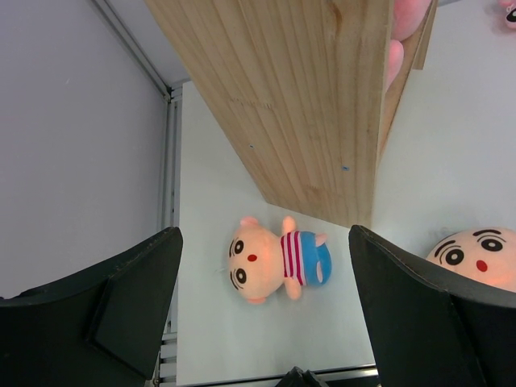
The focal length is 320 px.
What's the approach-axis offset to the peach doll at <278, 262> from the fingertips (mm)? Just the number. 150
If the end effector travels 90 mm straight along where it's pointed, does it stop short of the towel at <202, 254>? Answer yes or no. not in view
